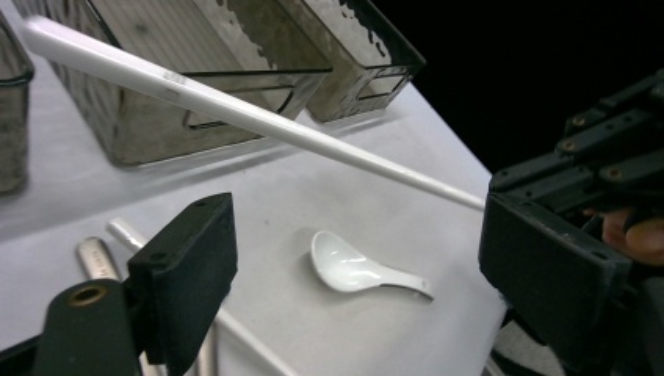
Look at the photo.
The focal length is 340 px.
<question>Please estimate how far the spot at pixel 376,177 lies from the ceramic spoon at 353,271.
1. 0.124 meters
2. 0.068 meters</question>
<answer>1</answer>
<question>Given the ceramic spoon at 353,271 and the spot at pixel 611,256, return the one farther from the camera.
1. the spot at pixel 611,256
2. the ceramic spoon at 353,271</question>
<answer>2</answer>
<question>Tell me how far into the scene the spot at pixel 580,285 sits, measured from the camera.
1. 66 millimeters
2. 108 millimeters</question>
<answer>1</answer>
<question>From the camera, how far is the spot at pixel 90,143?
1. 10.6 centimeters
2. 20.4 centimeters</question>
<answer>2</answer>
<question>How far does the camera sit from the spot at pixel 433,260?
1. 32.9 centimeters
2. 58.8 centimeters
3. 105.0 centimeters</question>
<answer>1</answer>
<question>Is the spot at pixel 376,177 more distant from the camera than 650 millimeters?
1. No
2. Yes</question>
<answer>1</answer>
